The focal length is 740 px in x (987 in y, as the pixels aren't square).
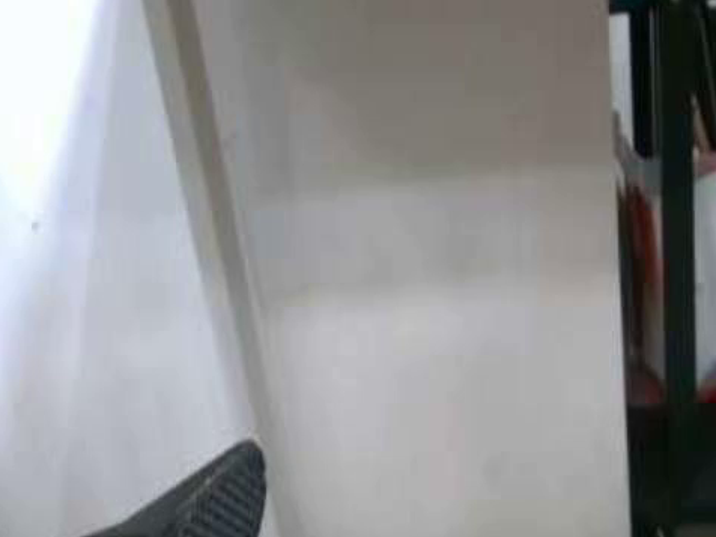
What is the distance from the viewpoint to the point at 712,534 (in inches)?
37.40

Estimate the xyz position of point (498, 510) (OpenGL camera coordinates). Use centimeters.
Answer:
(18.0, -23.3, -91.0)

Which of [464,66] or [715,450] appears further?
[715,450]

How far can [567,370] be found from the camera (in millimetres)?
850

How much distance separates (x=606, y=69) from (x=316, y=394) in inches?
17.86

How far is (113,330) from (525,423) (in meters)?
0.53

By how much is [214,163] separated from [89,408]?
1.219 feet

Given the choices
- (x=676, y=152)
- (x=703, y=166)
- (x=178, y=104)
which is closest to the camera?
(x=178, y=104)

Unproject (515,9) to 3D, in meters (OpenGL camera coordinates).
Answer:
(0.169, 0.205, -0.789)

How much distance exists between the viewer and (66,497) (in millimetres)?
1075

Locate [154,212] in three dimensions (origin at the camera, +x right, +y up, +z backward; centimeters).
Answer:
(-23.6, 4.6, -95.1)

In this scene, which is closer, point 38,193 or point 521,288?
point 521,288

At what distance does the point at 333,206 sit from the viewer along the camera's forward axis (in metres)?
0.89

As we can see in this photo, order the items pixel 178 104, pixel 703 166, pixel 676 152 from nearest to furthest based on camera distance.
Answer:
pixel 178 104, pixel 676 152, pixel 703 166

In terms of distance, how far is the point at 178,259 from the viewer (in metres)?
0.96

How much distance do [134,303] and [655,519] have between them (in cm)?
70.6

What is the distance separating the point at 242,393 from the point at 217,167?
0.614 ft

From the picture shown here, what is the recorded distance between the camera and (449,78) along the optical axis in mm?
821

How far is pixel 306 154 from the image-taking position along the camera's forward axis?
88.1 cm

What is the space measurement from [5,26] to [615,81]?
2.826 ft

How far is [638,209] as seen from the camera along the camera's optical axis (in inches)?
40.40

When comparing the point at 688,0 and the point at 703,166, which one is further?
the point at 703,166

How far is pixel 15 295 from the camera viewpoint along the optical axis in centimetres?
102.5
